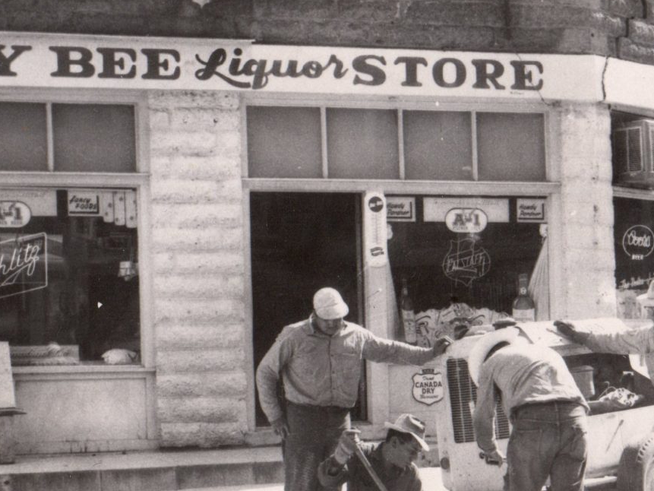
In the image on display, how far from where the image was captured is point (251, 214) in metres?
14.2

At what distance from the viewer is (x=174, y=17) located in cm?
1408

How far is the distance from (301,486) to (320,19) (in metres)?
5.65

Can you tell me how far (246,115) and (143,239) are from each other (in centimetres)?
145

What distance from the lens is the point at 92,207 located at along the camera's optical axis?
13870 mm

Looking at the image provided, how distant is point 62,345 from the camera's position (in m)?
13.8

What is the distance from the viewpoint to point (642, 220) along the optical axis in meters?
16.0

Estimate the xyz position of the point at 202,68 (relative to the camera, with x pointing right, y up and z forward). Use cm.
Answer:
(-111, 157, 1398)

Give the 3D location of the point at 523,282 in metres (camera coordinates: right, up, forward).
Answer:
(1.86, -0.35, 14.88)

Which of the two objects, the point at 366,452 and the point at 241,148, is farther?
the point at 241,148

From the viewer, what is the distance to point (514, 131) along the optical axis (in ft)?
49.0

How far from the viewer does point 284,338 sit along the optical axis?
10236 millimetres

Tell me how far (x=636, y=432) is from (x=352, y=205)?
4.60 metres

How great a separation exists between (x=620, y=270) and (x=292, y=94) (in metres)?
3.90

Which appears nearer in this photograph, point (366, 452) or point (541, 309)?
point (366, 452)

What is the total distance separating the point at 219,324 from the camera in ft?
45.8

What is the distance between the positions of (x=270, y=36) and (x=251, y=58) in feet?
1.02

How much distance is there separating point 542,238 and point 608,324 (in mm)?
3937

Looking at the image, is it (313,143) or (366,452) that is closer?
(366,452)

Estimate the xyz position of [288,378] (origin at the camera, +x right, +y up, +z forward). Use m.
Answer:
(-0.25, -0.85, 10.23)

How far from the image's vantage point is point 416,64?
14504 millimetres
